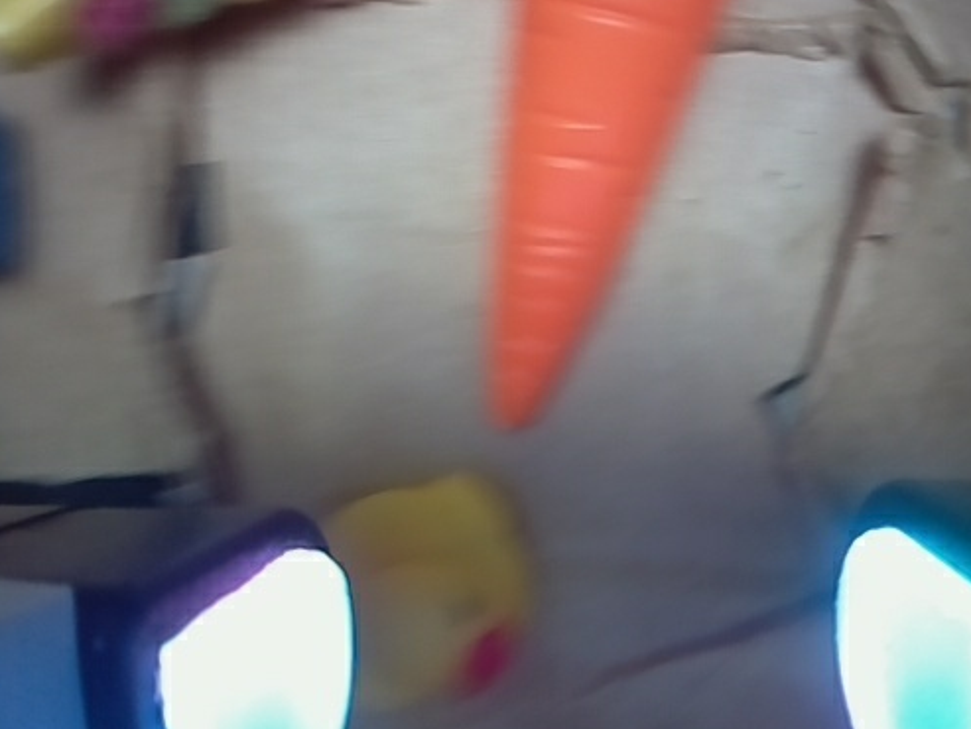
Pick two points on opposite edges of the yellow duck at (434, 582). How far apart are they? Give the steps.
Actual size ≈ 3.0 cm
Opposite edges: (412, 485), (460, 692)
Apparent size = √((460 - 412)² + (692 - 485)²) = 212 px
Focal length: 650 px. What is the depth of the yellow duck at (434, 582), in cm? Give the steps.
Distance = focal length × actual size / apparent size = 650 × 3.0 / 212 = 9.2 cm
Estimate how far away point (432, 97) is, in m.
0.10
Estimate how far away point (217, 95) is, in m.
0.10
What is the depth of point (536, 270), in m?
0.09
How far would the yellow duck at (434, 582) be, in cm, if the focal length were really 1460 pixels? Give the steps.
Distance = focal length × actual size / apparent size = 1460 × 3.0 / 212 = 20.7 cm
